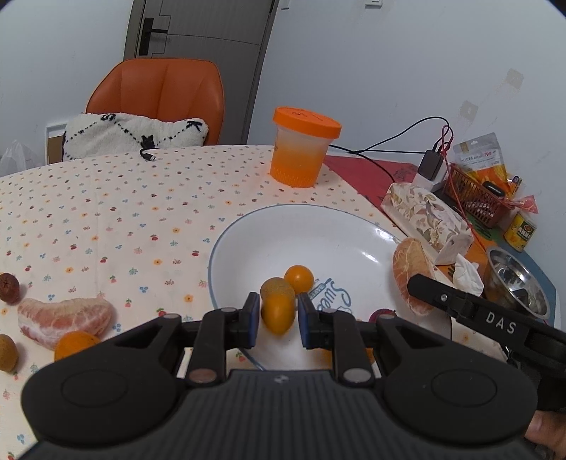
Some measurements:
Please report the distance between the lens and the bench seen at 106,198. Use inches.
10.5

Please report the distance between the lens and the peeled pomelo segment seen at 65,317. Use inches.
5.1

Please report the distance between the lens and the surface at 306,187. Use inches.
15.7

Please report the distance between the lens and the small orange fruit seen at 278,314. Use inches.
6.0

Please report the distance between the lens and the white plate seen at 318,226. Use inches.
10.5

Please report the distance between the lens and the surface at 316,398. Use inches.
2.0

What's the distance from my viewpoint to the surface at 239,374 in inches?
2.4

